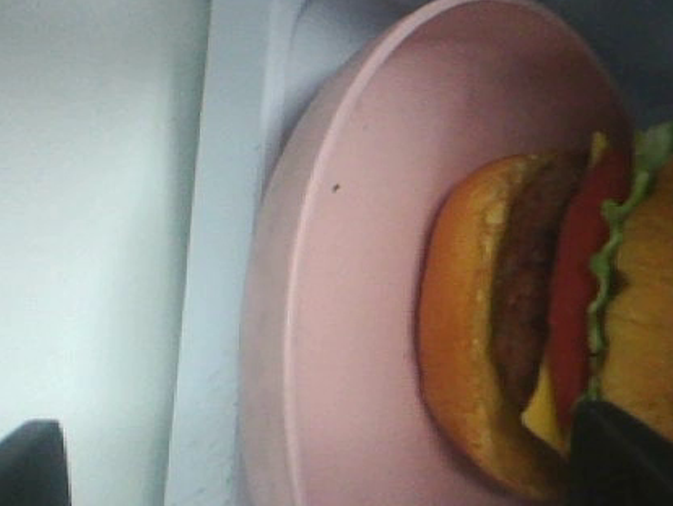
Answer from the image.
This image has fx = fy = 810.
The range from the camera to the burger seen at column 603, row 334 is 8.2 in.
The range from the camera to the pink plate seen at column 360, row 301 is 9.2 in.
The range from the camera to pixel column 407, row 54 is 9.5 in.
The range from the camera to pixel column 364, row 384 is 9.2 in.
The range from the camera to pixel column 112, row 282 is 9.0 in.
